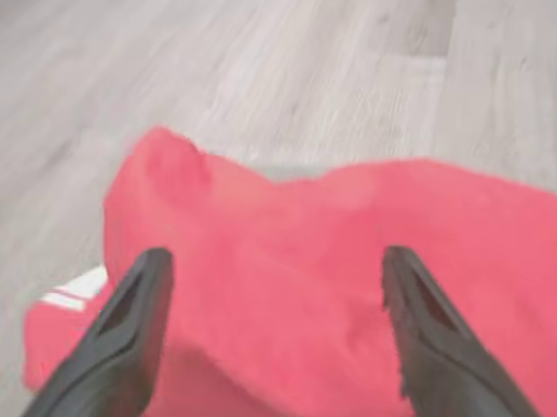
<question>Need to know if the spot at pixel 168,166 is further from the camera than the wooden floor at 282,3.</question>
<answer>No.</answer>
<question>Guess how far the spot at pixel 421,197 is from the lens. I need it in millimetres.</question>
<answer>Roughly 289 mm.</answer>
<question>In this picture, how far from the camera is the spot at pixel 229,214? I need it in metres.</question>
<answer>Roughly 0.239 m.</answer>
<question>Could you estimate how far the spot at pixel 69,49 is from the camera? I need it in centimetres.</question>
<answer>Roughly 124.8 cm.</answer>
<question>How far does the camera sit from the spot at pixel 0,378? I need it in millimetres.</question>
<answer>Roughly 672 mm.</answer>
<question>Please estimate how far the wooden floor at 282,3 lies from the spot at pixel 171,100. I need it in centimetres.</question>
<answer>Roughly 42.3 cm.</answer>
